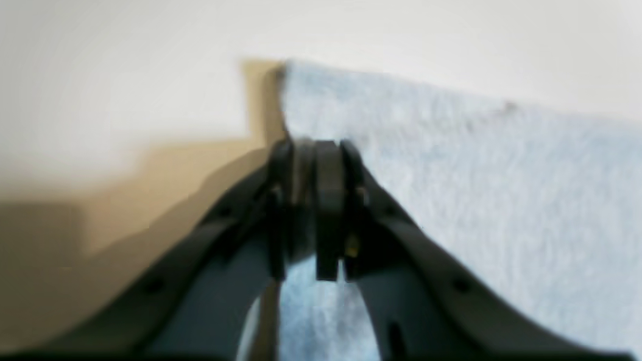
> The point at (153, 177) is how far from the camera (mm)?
109 mm
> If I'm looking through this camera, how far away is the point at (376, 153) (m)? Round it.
0.13 m
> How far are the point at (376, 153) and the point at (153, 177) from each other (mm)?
80 mm
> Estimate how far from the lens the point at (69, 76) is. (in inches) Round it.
4 in
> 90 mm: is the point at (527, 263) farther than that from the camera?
Yes
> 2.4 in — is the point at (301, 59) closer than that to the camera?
No
